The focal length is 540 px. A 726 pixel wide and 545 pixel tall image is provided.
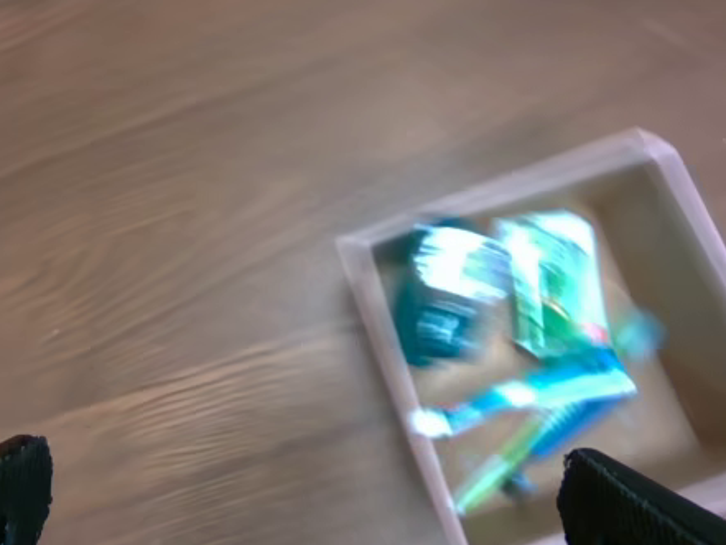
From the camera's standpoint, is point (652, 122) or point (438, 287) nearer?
point (438, 287)

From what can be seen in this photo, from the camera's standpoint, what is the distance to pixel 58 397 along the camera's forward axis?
0.381 metres

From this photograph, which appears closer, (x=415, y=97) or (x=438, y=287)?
(x=438, y=287)

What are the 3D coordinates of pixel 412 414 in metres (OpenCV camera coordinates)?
(0.026, 0.077, 0.293)

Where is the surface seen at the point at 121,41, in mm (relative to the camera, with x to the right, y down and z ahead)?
(-211, -201, 446)

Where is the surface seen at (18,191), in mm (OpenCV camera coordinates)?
(-286, -68, 416)

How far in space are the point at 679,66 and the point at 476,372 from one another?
0.290 metres

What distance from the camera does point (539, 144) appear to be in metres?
0.430

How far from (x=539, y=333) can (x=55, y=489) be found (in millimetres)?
364

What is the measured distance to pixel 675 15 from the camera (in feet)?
1.492

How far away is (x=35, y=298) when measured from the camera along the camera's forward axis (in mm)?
397

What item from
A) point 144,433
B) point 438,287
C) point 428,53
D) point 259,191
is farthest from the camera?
point 428,53

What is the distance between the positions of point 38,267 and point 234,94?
8.38 inches

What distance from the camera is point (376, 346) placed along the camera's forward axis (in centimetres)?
39.5

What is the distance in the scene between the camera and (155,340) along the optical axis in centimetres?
39.2

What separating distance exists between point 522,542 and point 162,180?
353 mm

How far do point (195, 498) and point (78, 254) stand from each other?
0.688 ft

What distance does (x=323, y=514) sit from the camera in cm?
37.0

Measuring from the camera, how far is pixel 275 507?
1.213 feet

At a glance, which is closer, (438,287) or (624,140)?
(438,287)

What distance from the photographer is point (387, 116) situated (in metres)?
0.434

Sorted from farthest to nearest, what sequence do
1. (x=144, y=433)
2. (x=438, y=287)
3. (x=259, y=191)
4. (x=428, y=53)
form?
1. (x=428, y=53)
2. (x=259, y=191)
3. (x=144, y=433)
4. (x=438, y=287)

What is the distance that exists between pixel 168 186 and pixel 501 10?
1.012 ft
